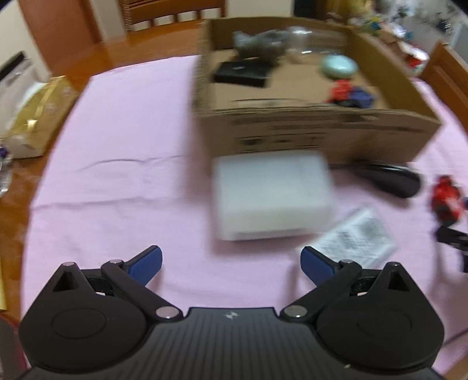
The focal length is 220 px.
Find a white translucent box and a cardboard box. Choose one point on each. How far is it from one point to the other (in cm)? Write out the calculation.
White translucent box: pixel (272, 196), depth ≈ 14.3 cm
Cardboard box: pixel (321, 131), depth ≈ 14.9 cm
Offset across the image ≈ 6.4 cm
Depth offset = 14.9 − 14.3 = 0.6 cm
Distance = √(offset across the image² + depth offset²) = √(6.4² + 0.6²) = 6.4 cm
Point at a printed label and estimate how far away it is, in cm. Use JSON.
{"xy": [356, 239], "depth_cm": 15.6}
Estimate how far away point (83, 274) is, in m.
0.074
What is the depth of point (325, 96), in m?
0.229
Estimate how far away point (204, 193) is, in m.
0.189
